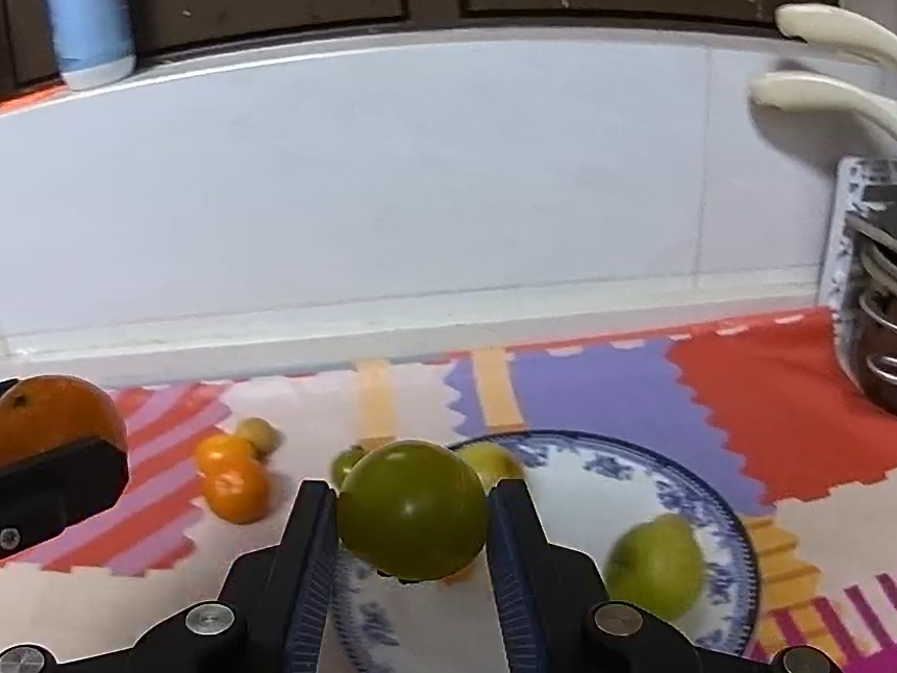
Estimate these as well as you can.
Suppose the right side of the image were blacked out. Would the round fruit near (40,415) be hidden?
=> no
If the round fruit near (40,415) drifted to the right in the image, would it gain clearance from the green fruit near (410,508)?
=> no
